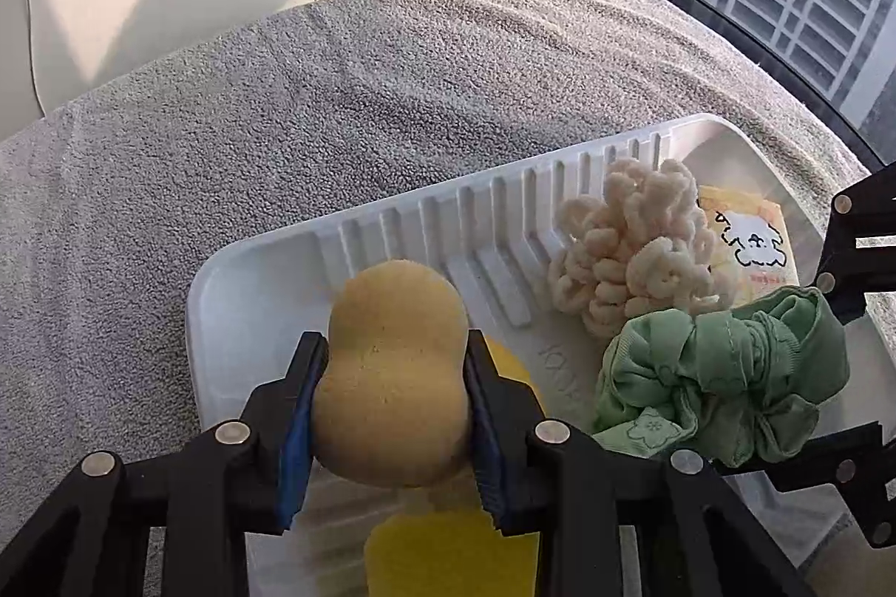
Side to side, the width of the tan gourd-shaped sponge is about 3 centimeters.
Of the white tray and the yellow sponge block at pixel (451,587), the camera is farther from the white tray.
